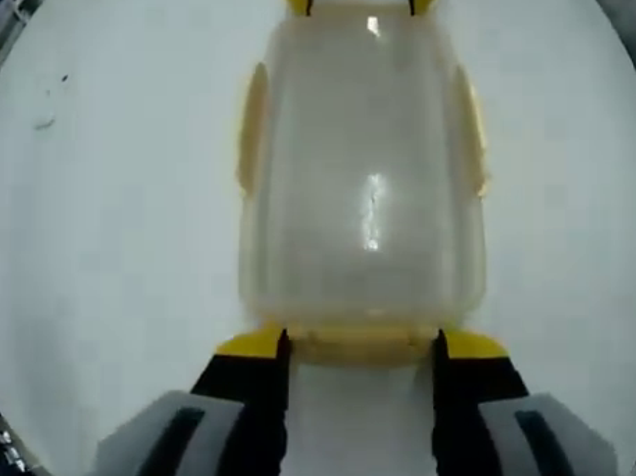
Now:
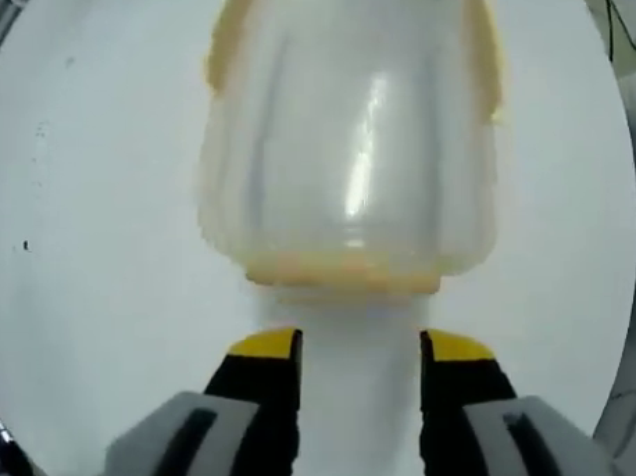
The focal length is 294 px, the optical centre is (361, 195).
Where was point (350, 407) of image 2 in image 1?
[402, 67]
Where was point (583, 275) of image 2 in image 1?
[568, 22]
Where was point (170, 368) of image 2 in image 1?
[207, 77]
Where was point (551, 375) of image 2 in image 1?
[586, 85]
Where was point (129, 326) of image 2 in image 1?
[173, 62]
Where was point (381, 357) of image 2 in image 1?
[420, 28]
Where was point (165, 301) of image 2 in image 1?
[224, 26]
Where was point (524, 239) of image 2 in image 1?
out of view
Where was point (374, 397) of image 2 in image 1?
[423, 58]
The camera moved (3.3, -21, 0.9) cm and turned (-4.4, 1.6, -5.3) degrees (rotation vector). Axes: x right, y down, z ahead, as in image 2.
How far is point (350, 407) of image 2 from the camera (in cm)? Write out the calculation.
Same point in image 1: (402, 67)
Lens distortion: too large to triangulate
Depth ≈ 14.2 cm
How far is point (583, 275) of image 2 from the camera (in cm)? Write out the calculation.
Same point in image 1: (568, 22)
Lens distortion: too large to triangulate
Depth ≈ 16.3 cm
